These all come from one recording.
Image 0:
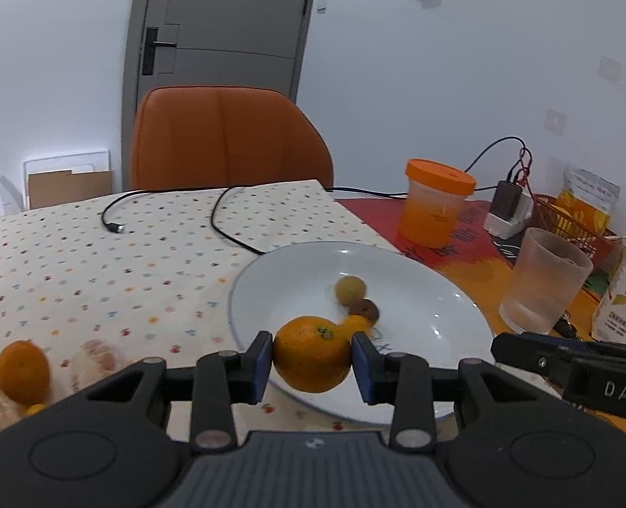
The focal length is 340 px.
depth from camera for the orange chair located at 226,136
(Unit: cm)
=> 66.5
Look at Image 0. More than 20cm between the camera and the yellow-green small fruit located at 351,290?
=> Yep
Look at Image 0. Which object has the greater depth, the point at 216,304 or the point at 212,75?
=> point at 212,75
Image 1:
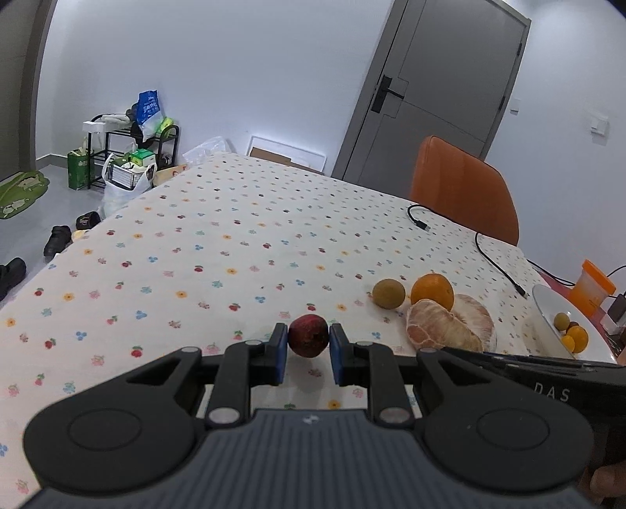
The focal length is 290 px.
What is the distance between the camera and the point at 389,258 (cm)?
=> 32.2
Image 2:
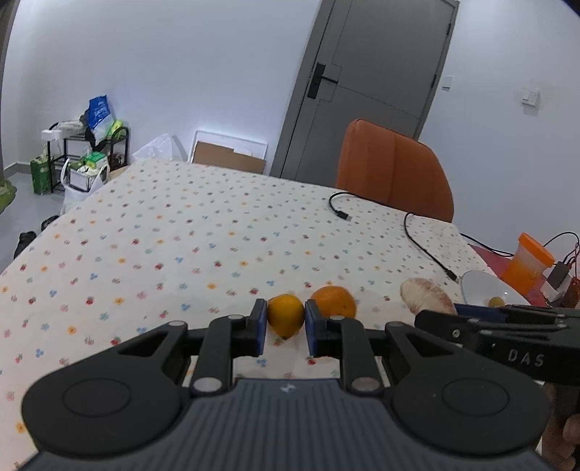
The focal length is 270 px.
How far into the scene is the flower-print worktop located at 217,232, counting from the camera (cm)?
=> 29.6
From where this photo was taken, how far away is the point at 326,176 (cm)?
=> 173.1
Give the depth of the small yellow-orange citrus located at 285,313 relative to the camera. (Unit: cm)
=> 13.7
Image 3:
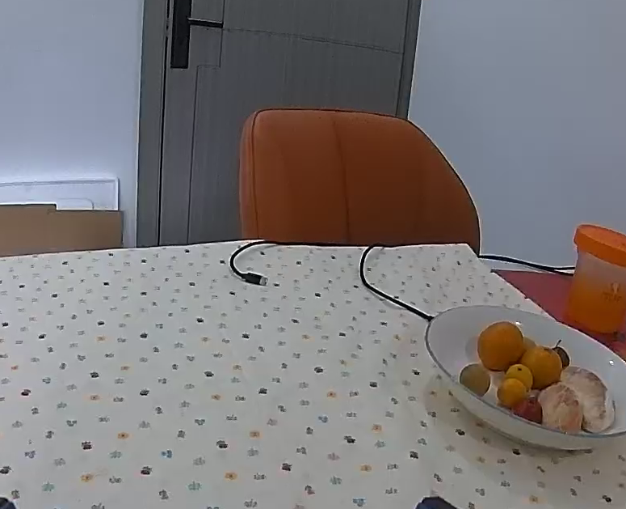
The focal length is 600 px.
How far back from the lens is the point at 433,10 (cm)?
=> 185.5
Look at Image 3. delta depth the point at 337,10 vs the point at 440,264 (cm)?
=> 108.6
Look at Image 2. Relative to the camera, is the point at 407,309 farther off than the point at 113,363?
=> Yep
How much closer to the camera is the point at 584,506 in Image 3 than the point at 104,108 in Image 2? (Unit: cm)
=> 90.2
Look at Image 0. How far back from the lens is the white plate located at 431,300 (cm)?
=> 30.2
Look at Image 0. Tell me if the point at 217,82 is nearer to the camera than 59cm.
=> Nope
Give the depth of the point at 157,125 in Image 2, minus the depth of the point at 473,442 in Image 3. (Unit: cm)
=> 105.6
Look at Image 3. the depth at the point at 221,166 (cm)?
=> 191.3
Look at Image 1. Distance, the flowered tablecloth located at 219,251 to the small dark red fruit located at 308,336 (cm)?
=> 12.8
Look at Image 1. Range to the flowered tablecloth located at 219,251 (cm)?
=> 23.6
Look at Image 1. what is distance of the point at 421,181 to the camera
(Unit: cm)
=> 57.6
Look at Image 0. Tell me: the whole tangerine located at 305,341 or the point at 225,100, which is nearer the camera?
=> whole tangerine located at 305,341
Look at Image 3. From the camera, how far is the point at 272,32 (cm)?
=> 182.1
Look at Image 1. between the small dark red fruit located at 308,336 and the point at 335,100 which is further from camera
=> point at 335,100
